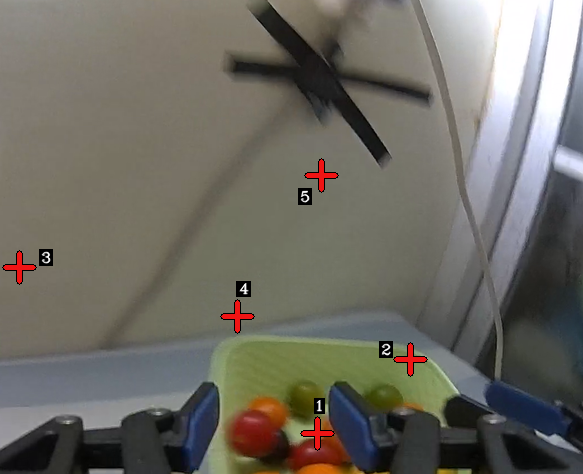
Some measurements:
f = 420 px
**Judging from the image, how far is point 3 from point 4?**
Roughly 21.7 cm.

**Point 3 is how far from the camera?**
Roughly 27.9 cm.

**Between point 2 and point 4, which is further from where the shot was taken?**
Point 4.

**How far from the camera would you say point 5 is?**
Roughly 39.7 cm.

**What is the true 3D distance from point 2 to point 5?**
Roughly 18.9 cm.

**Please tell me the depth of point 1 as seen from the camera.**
Roughly 28.0 cm.

